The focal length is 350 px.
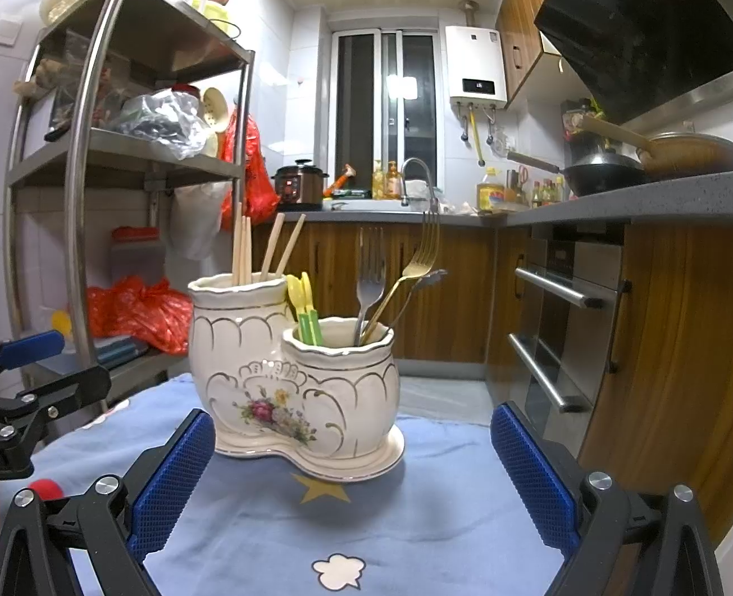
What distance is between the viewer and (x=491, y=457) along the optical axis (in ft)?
0.88

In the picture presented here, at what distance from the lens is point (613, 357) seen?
45.5cm

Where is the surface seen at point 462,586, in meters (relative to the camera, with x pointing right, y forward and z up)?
(0.058, 0.143, -0.165)

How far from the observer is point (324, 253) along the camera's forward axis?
161.6cm

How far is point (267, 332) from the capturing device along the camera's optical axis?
0.24 meters

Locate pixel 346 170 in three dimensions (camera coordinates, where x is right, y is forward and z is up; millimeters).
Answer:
(-123, 2144, 827)

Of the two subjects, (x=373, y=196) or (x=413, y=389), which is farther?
(x=373, y=196)

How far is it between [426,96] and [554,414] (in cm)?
211.5

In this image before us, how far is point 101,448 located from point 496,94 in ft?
7.25

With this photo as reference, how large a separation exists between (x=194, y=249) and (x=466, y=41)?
1.93 m

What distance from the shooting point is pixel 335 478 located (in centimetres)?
22.2

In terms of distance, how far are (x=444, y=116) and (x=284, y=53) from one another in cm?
110.5

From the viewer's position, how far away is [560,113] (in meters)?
1.54

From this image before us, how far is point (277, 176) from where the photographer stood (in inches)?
66.88

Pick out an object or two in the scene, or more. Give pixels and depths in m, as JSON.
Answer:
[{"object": "steel shelf rack", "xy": [130, 156], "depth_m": 0.485}]

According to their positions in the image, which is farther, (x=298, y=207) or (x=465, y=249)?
(x=298, y=207)

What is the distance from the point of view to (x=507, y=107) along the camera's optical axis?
176.4 cm
